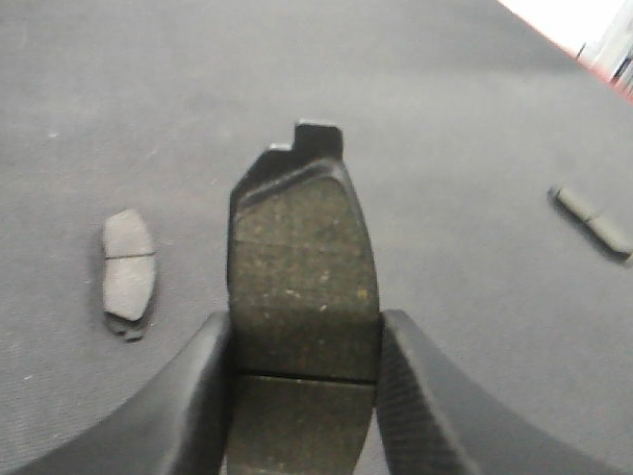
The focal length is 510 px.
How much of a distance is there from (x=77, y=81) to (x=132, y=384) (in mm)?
346

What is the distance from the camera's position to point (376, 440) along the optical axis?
34.1 centimetres

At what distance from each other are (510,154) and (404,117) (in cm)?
13.9

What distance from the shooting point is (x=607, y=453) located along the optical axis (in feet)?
1.246

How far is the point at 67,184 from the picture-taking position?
41.7 centimetres

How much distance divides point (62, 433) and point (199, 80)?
409 mm

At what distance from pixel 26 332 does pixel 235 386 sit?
264 mm

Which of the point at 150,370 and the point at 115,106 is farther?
the point at 115,106

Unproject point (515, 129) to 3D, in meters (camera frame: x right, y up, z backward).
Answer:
(0.269, 0.146, -0.698)

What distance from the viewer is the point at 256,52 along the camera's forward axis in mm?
666

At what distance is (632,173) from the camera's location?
0.691m

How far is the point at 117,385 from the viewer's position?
0.318 meters

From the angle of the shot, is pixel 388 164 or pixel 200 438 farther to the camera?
pixel 388 164

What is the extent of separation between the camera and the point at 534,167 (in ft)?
2.088

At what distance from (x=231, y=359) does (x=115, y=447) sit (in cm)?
4.5

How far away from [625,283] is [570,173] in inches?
7.12

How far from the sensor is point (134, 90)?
1.759 feet

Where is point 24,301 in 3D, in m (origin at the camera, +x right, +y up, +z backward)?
(-0.192, -0.042, -0.339)

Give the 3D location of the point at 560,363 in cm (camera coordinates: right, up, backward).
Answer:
(19.7, -10.1, -42.5)

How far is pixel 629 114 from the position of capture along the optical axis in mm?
836

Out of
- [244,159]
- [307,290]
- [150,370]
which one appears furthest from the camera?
[244,159]

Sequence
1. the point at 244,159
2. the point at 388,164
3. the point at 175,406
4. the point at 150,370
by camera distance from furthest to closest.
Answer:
the point at 388,164 > the point at 244,159 > the point at 150,370 > the point at 175,406
